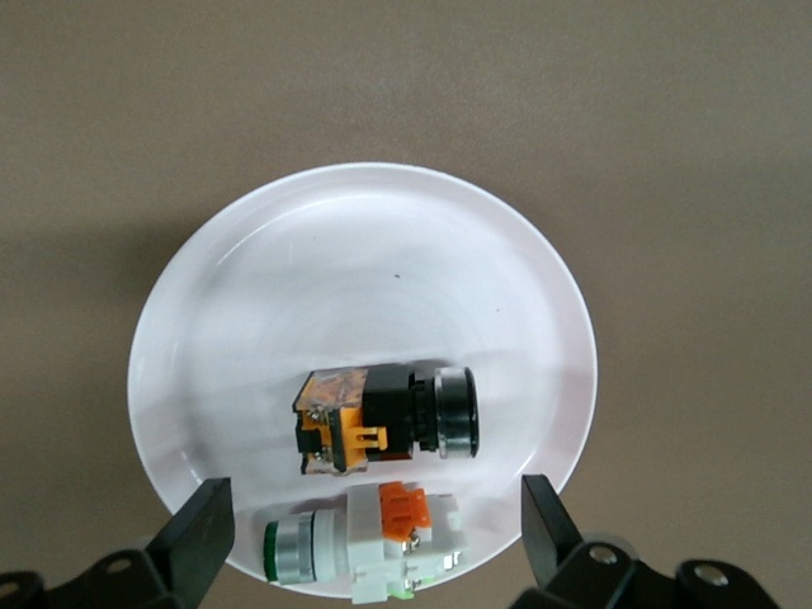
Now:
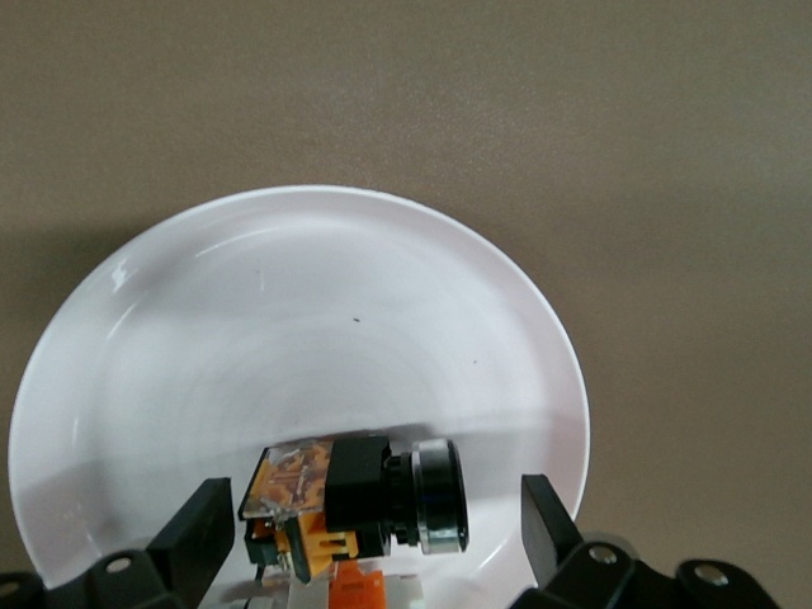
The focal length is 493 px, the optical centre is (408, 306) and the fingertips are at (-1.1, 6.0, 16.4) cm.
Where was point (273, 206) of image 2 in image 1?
[326, 181]
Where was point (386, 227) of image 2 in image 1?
[420, 196]
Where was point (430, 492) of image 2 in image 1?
[449, 408]
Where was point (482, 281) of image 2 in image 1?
[503, 240]
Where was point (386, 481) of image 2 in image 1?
[412, 394]
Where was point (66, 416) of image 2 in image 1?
[164, 362]
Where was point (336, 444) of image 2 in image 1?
[371, 370]
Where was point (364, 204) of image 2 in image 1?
[402, 177]
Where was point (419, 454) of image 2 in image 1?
[441, 378]
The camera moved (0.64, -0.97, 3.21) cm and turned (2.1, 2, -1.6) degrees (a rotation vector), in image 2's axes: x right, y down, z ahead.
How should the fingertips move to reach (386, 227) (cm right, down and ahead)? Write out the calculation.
In image 1: (420, 196)
Lens distortion: small
Corrected for the turn = (420, 196) rotated by (-2.1, -2, 1.6) degrees = (406, 215)
Disparity in x = 406 − 386 = 20 px
Pixels from centre = 406 − 408 = -2 px
Depth = (focal length × move right − pixels from centre × move ahead) ÷ disparity = (493 × 0.64 − (-2) × 3.21) ÷ 20 = (315.52 − (-6.42)) ÷ 20 = 321.94 ÷ 20 = 16.1 cm
Right of the camera = (x − centre x) × depth ÷ focal length = (386 − 408) × 16.1 ÷ 493 = -0.7 cm
Down from the camera = (y − centre y) × depth ÷ focal length = (227 − 306) × 16.1 ÷ 493 = -2.6 cm
From the fingertips = (right, down, depth) − fingertips = (-0.7, -2.6, 16.1) − (-1.1, 6.0, 16.4) = (0.4, -8.6, -0.3) cm
Between the fingers? no
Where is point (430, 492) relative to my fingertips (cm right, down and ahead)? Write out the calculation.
In image 1: (449, 408)
Lens distortion: small
Corrected for the turn = (449, 408) rotated by (-2.1, -2, 1.6) degrees = (429, 428)
Disparity in y = 428 − 492 = -64 px
Pixels from centre = 428 − 306 = 122 px
Depth = (focal length × move down − pixels from centre × move ahead) ÷ disparity = (493 × (-0.97) − 122 × 3.21) ÷ (-64) = (-478.21 − 391.62) ÷ (-64) = -869.83 ÷ (-64) = 13.6 cm
Right of the camera = (x − centre x) × depth ÷ focal length = (430 − 408) × 13.6 ÷ 493 = 0.6 cm
Down from the camera = (y − centre y) × depth ÷ focal length = (492 − 306) × 13.6 ÷ 493 = 5.1 cm
From the fingertips = (right, down, depth) − fingertips = (0.6, 5.1, 13.6) − (-1.1, 6.0, 16.4) = (1.7, -0.9, -2.8) cm
Between the fingers? maybe
